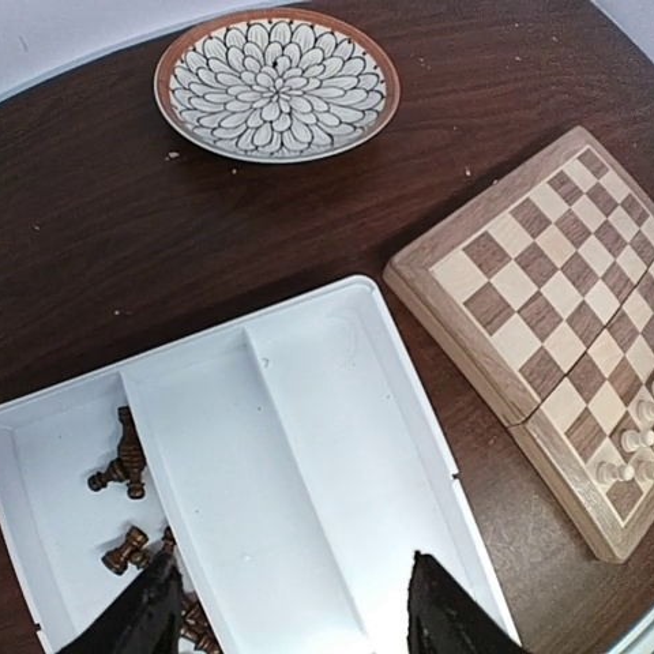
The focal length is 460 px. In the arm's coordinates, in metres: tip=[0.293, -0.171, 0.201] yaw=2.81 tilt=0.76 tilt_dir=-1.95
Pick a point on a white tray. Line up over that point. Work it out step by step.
White tray: at (301, 477)
Spot straight below the gripper: (282, 524)
Offset right in the picture ≈ 0.012 m
Offset up in the picture ≈ 0.030 m
Picture right, in the arm's axes = (cos(yaw), sin(yaw)) = (cos(2.81), sin(2.81)) = (-0.946, 0.326)
Picture up, in the arm's axes = (-sin(yaw), cos(yaw)) = (-0.326, -0.946)
Move = offset right * picture right + offset up * picture up = 0.012 * (-0.946, 0.326) + 0.030 * (-0.326, -0.946) = (-0.021, -0.024) m
Goal = tip + move = (0.293, -0.171) + (-0.021, -0.024) = (0.272, -0.195) m
Length of the move = sqrt((-0.021)^2 + (-0.024)^2) = 0.032 m
Lined up already (within 0.02 m)? 0.032 >= 0.02, so no
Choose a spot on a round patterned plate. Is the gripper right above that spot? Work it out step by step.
Round patterned plate: at (269, 85)
Spot straight below the gripper: (282, 524)
Offset right in the picture ≈ -0.017 m
Offset up in the picture ≈ 0.356 m
Picture right, in the arm's axes = (cos(yaw), sin(yaw)) = (cos(2.81), sin(2.81)) = (-0.946, 0.326)
Picture up, in the arm's axes = (-sin(yaw), cos(yaw)) = (-0.326, -0.946)
Move = offset right * picture right + offset up * picture up = -0.017 * (-0.946, 0.326) + 0.356 * (-0.326, -0.946) = (-0.100, -0.342) m
Goal = tip + move = (0.293, -0.171) + (-0.100, -0.342) = (0.193, -0.513) m
Length of the move = sqrt((-0.100)^2 + (-0.342)^2) = 0.356 m
Lined up (within 0.02 m)? 0.356 >= 0.02, so no
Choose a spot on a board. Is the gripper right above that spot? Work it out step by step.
Board: at (556, 286)
Spot straight below the gripper: (282, 524)
Offset right in the picture ≈ 0.204 m
Offset up in the picture ≈ 0.159 m
Picture right, in the arm's axes = (cos(yaw), sin(yaw)) = (cos(2.81), sin(2.81)) = (-0.946, 0.326)
Picture up, in the arm's axes = (-sin(yaw), cos(yaw)) = (-0.326, -0.946)
Move = offset right * picture right + offset up * picture up = 0.204 * (-0.946, 0.326) + 0.159 * (-0.326, -0.946) = (-0.245, -0.084) m
Goal = tip + move = (0.293, -0.171) + (-0.245, -0.084) = (0.048, -0.255) m
Length of the move = sqrt((-0.245)^2 + (-0.084)^2) = 0.259 m
Lined up (within 0.02 m)? 0.259 >= 0.02, so no
